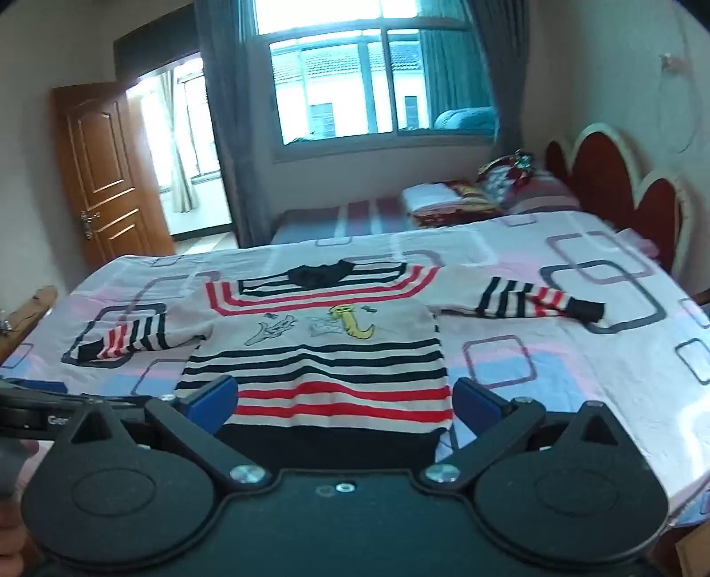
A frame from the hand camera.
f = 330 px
Input: Now determine: the spot at (196, 363) or the spot at (425, 162), which is farther from the camera? Answer in a sentence.
Output: I think the spot at (425, 162).
Input: If I'm looking through this camera, how far away is the spot at (269, 112)? Give it in meters. Answer in a sentence.
Output: It's roughly 2.03 m from the lens.
Input: nearer the camera? the spot at (559, 282) or the spot at (133, 220)
Answer in a sentence.
Output: The spot at (559, 282) sits closer.
Input: what depth is the spot at (536, 61) at
Give it in meters. Tell me briefly.
Output: 1.64 m.
Input: In the actual world, the spot at (559, 282) is how far from the spot at (536, 56)? Give it in meters. Tell me briefly.
Output: Close to 2.10 m.
